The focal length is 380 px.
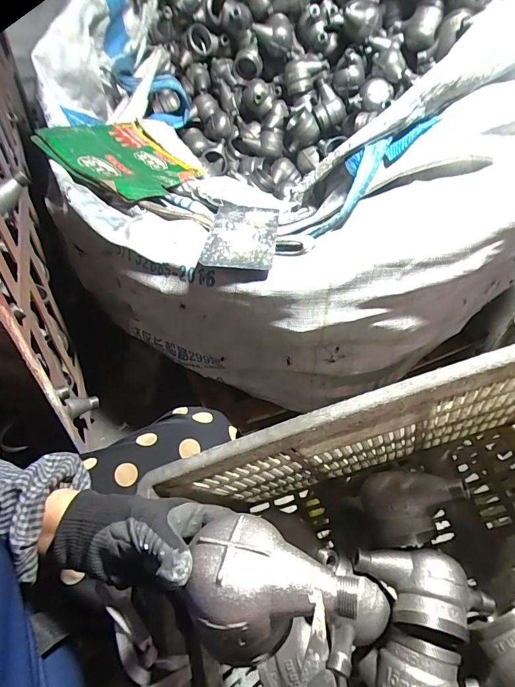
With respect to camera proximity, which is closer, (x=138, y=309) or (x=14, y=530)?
(x=14, y=530)

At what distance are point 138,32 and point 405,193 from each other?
36.48 inches

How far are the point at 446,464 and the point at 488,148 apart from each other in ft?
1.657

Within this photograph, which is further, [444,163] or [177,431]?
[444,163]

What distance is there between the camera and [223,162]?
1.139 meters

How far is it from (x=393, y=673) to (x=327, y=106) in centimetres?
123.0

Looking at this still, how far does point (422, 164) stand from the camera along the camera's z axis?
64.4cm

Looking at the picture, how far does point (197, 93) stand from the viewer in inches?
47.13

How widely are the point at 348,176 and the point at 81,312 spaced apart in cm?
82.8

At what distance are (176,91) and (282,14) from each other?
38.9 centimetres

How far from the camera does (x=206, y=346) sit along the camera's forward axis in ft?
2.437

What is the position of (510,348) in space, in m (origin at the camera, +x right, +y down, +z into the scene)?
(0.219, 0.004, 0.330)

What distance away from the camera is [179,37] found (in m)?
1.133

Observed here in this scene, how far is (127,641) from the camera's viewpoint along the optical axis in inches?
12.32

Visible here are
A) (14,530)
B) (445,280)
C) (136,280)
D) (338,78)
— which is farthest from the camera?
(338,78)

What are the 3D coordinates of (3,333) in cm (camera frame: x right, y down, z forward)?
(-29.6, -1.1, 44.5)

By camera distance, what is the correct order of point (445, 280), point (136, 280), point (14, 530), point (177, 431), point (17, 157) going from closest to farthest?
point (14, 530)
point (177, 431)
point (445, 280)
point (136, 280)
point (17, 157)

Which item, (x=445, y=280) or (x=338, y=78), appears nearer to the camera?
(x=445, y=280)

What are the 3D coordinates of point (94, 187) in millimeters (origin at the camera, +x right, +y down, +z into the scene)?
(-327, -312, 766)

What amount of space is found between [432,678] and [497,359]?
336mm

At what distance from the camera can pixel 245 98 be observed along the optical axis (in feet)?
3.789

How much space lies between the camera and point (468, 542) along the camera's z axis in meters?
0.494

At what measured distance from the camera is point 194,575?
0.266 meters
